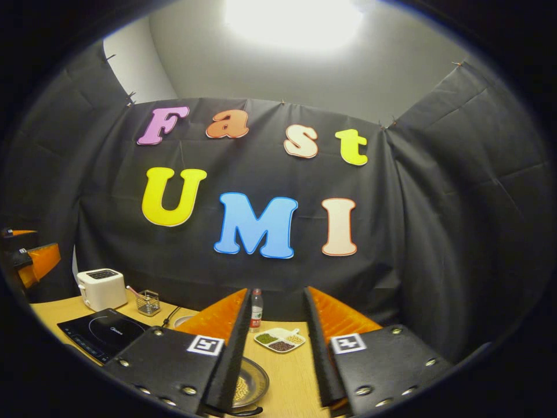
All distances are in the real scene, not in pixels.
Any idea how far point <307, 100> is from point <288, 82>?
approx 395 mm
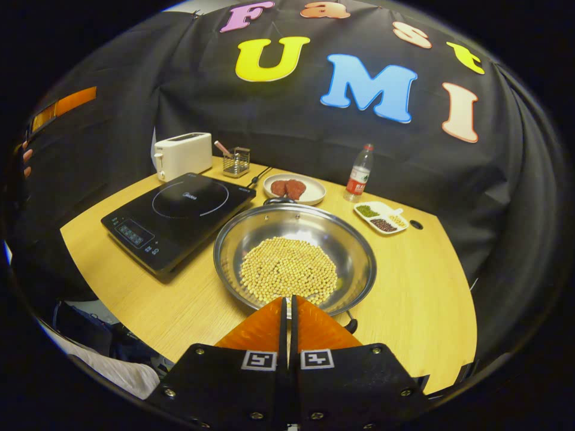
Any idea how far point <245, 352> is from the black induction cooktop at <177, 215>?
approx 368 mm
